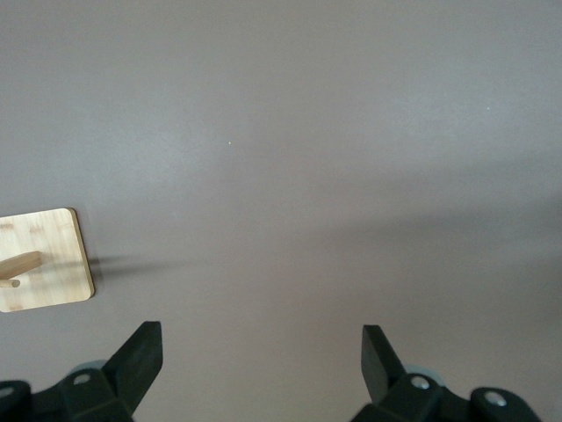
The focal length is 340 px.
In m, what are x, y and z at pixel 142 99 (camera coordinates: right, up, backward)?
(-0.226, 0.184, -0.541)

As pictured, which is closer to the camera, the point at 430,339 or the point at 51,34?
the point at 51,34

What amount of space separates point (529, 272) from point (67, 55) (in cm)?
86.1

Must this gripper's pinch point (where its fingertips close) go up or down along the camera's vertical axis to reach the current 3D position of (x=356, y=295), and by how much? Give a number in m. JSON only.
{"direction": "down", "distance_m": 0.081}

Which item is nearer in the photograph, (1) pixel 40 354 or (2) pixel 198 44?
(2) pixel 198 44

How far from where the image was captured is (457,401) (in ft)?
0.34

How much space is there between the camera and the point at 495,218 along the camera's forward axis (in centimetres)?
59.1

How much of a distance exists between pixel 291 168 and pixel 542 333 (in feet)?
1.83

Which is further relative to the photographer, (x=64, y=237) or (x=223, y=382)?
(x=223, y=382)

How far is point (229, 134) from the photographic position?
55.4 centimetres

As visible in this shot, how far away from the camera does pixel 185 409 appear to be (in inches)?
24.52

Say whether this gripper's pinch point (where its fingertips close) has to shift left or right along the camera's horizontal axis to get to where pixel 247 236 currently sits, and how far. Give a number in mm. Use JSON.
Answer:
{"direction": "left", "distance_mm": 52}

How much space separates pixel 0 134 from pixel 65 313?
314 millimetres

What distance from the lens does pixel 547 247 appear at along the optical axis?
1.976 feet

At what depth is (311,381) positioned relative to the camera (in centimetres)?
62.3

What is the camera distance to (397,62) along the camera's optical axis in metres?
0.55

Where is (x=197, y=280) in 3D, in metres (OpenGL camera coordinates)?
(-0.150, -0.113, -0.588)

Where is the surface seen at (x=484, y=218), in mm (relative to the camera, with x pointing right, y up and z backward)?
(350, -6, -590)

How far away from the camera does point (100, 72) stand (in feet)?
1.75

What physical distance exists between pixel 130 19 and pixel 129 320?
494mm

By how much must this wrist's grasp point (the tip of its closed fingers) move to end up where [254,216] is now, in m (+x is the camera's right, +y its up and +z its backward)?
(-0.039, 0.059, -0.411)

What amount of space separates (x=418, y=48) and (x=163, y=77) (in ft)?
1.35

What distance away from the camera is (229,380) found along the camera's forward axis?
0.62m

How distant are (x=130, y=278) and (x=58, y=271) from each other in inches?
4.63

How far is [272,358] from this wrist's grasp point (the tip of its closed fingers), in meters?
0.49
